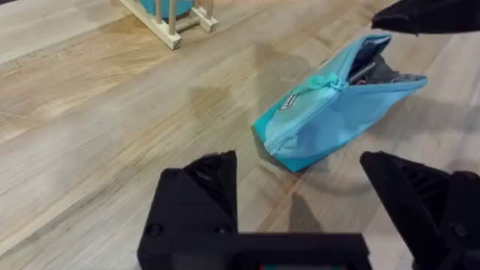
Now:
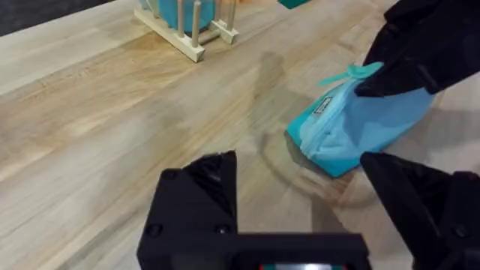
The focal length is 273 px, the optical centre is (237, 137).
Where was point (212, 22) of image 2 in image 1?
[192, 8]
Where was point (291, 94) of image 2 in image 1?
[262, 87]
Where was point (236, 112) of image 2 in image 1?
[206, 102]
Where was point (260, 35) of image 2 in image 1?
[240, 25]
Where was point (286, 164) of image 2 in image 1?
[248, 154]
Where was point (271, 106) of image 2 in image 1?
[240, 97]
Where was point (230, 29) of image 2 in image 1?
[209, 17]
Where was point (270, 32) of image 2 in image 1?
[250, 22]
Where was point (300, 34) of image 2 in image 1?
[279, 26]
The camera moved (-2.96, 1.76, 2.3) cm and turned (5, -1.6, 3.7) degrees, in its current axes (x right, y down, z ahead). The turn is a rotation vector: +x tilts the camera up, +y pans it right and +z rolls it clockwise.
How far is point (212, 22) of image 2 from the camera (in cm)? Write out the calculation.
Same point in image 1: (192, 8)
Lens distortion: small
Corrected for the turn = (192, 8) rotated by (-5, 1.6, -3.7) degrees = (194, 39)
Parallax in x = 194 − 212 = -18 px
Pixels from centre = 194 − 237 = -43 px
Depth = (focal length × move right − pixels from centre × move ahead) / parallax = (273 × (-2.96) − (-43) × 2.3) / (-18) = (-808.08 − (-98.9)) / (-18) = -709.18 / (-18) = 39.4 cm
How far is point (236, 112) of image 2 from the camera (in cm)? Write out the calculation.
Same point in image 1: (206, 102)
Lens distortion: small
Corrected for the turn = (206, 102) rotated by (-5, 1.6, -3.7) degrees = (212, 128)
Parallax in x = 212 − 236 = -24 px
Pixels from centre = 212 − 237 = -25 px
Depth = (focal length × move right − pixels from centre × move ahead) / parallax = (273 × (-2.96) − (-25) × 2.3) / (-24) = (-808.08 − (-57.5)) / (-24) = -750.58 / (-24) = 31.3 cm
